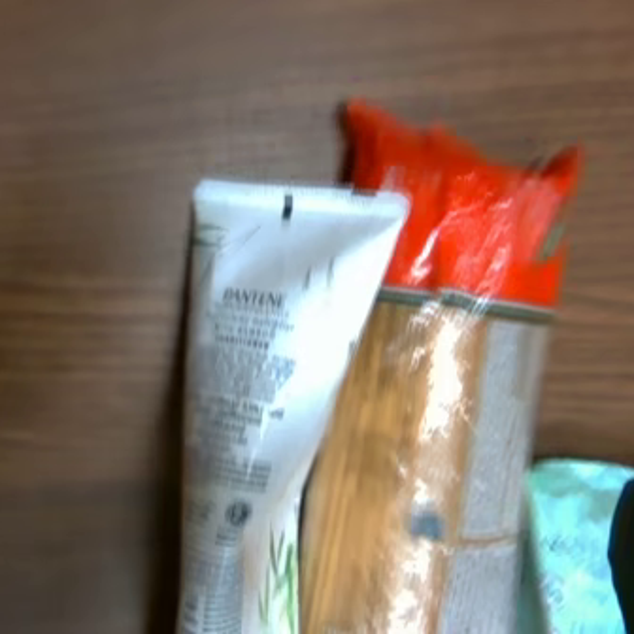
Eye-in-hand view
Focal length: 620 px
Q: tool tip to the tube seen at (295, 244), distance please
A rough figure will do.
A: 11cm.
